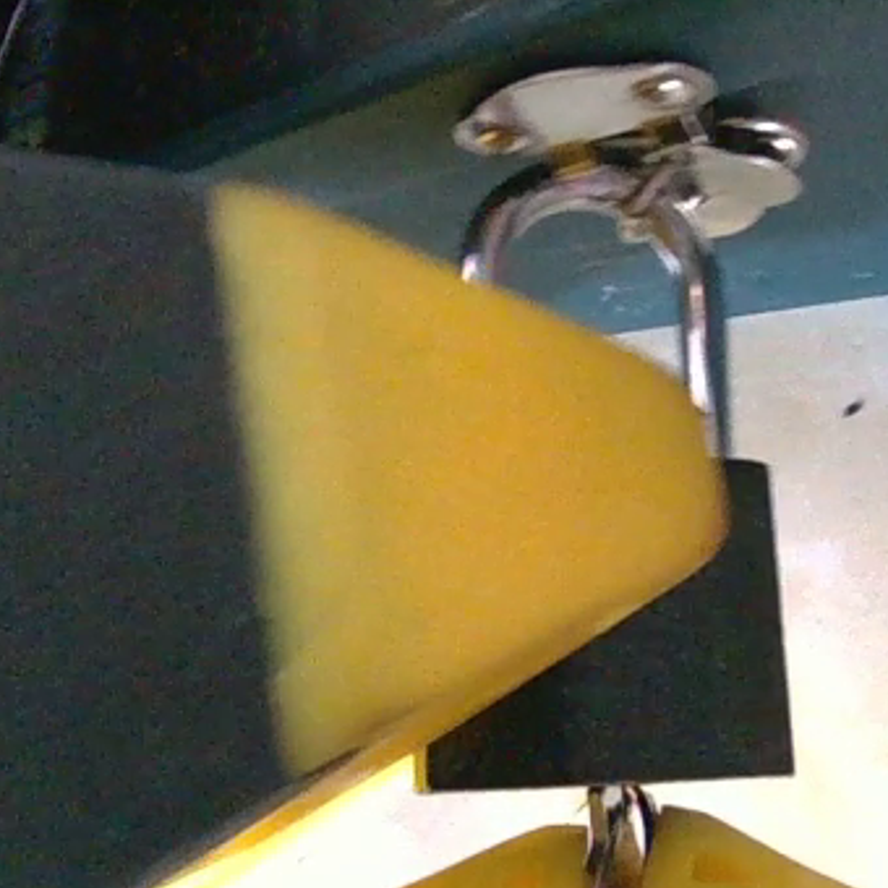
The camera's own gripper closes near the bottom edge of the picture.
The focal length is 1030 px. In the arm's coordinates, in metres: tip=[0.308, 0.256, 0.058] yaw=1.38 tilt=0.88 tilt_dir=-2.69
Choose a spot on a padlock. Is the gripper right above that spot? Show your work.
Padlock: at (656, 649)
Spot straight below the gripper: (810, 828)
Error right in the image ≈ 0.016 m (as if seen from straight overhead; perspective puts the point's pixel left of the landing spot)
Error up in the image ≈ 0.018 m
Image right, in the arm's axes = (cos(yaw), sin(yaw)) = (cos(1.38), sin(1.38)) = (0.190, 0.982)
Image up, in the arm's axes = (-sin(yaw), cos(yaw)) = (-0.982, 0.190)
Move = error right * image right + error up * image up = 0.016 * (0.190, 0.982) + 0.018 * (-0.982, 0.190) = (-0.015, 0.019) m
New position = tip + move = (0.308, 0.256) + (-0.015, 0.019) = (0.293, 0.275) m
Length of the move = sqrt((-0.015)^2 + 0.019^2) = 0.024 m
Lined up (within 0.02 m)? 0.024 >= 0.02, so no
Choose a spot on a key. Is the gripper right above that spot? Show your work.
Key: at (607, 842)
Spot straight below the gripper: (810, 828)
Error right in the image ≈ 0.006 m (as if seen from straight overhead; perspective puts the point's pixel left of the landing spot)
Error up in the image ≈ 0.003 m
Image right, in the arm's axes = (cos(yaw), sin(yaw)) = (cos(1.38), sin(1.38)) = (0.190, 0.982)
Image up, in the arm's axes = (-sin(yaw), cos(yaw)) = (-0.982, 0.190)
Move = error right * image right + error up * image up = 0.006 * (0.190, 0.982) + 0.003 * (-0.982, 0.190) = (-0.002, 0.006) m
New position = tip + move = (0.308, 0.256) + (-0.002, 0.006) = (0.306, 0.262) m
Length of the move = sqrt((-0.002)^2 + 0.006^2) = 0.006 m
Lined up (within 0.02 m)? 0.006 < 0.02, so yes
